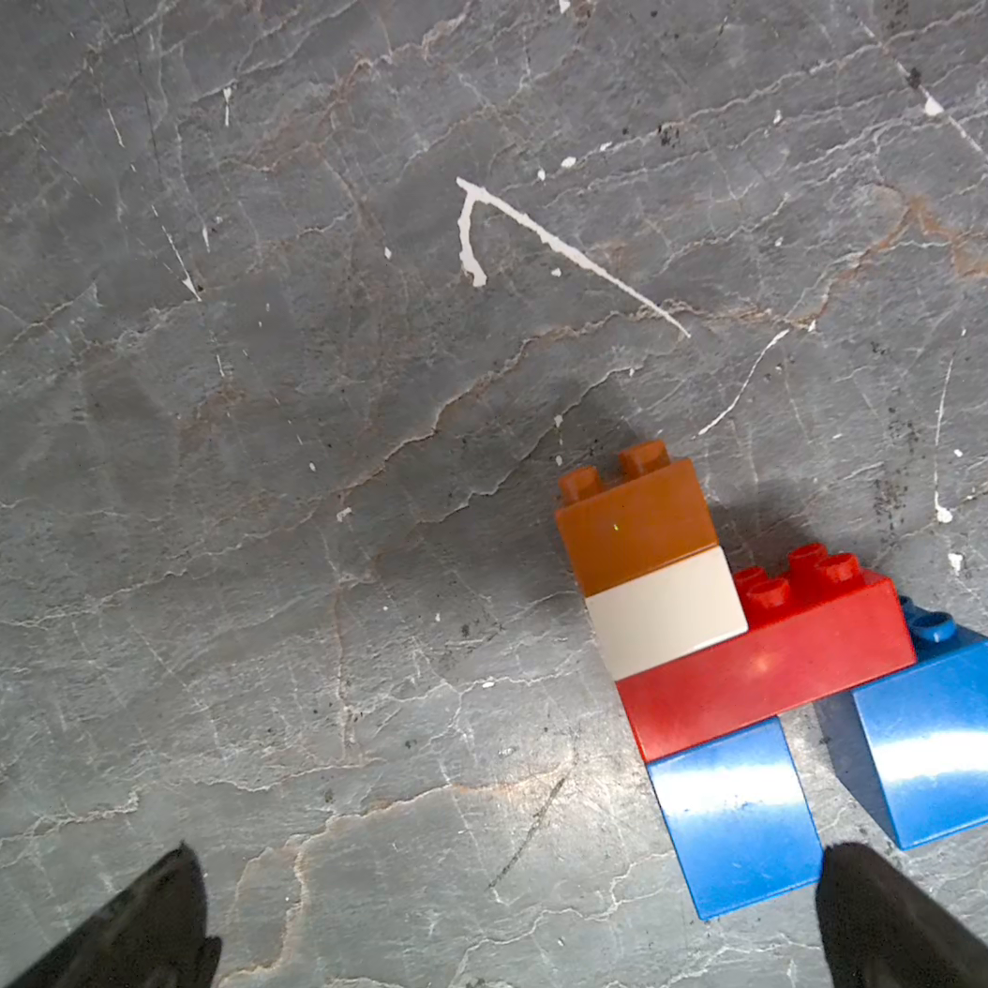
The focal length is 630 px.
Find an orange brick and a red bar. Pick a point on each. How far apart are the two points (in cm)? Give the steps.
Orange brick: at (636, 525), depth ~ 13.5 cm
Red bar: at (830, 626), depth ~ 13.6 cm
Gap in the image plane ~ 4.7 cm
Depth gap = 13.6 - 13.5 = 0.1 cm
Distance = sqrt(gap in the image plane**2 + depth gap**2) = sqrt(4.7**2 + 0.1**2) = 4.7 cm
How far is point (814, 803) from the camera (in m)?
0.173
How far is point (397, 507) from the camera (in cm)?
16.9
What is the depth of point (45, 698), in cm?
18.0
